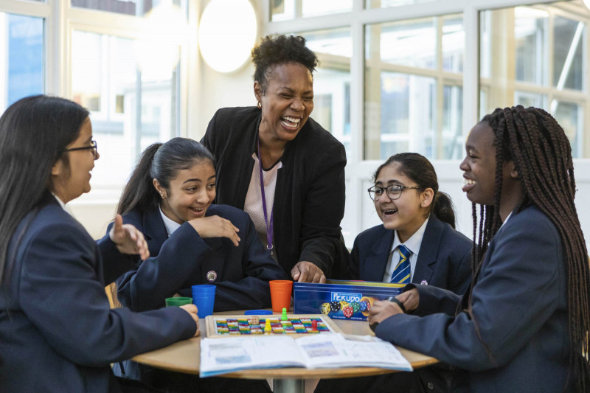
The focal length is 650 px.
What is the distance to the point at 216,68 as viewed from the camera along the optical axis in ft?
20.4

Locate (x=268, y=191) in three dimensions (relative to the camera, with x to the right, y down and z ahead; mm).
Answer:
(-129, -25, 3131)

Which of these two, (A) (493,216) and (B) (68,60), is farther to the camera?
(B) (68,60)

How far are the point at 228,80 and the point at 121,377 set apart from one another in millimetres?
4487

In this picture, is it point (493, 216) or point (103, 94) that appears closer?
point (493, 216)

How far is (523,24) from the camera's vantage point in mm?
4949

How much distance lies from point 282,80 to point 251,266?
35.2 inches

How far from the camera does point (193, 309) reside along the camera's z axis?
2.02m

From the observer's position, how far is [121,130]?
577 centimetres

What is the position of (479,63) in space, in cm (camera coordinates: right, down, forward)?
(146, -105, 515)

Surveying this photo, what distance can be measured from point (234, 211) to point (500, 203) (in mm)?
1166

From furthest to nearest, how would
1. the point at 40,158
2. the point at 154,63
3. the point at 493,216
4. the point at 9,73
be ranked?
the point at 154,63 → the point at 9,73 → the point at 493,216 → the point at 40,158

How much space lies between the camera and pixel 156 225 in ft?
8.53

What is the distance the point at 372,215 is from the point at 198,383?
326cm

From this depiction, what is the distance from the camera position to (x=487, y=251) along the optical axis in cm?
196

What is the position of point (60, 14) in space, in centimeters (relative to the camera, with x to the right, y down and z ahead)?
(-185, -143, 514)

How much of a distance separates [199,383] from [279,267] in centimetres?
55

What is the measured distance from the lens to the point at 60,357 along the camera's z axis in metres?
1.71

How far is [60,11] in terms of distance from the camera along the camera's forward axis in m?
5.13

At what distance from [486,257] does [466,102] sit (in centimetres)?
342

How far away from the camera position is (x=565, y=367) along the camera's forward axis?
1.83 metres

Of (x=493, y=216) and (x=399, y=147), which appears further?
(x=399, y=147)

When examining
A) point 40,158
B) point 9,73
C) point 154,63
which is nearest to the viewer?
point 40,158
